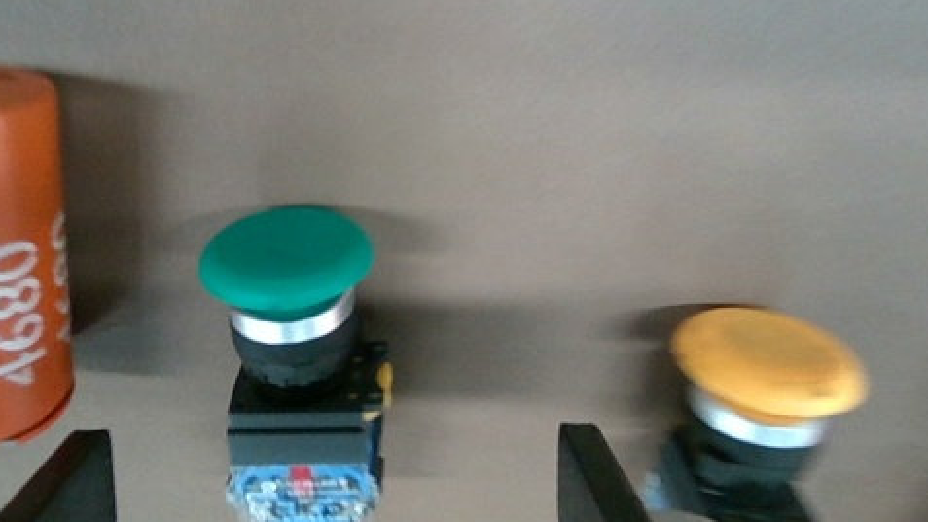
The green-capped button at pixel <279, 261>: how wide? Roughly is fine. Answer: 0.04m
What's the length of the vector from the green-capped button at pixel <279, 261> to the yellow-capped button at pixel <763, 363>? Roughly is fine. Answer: 0.11m
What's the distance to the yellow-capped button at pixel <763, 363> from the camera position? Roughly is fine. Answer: 0.17m
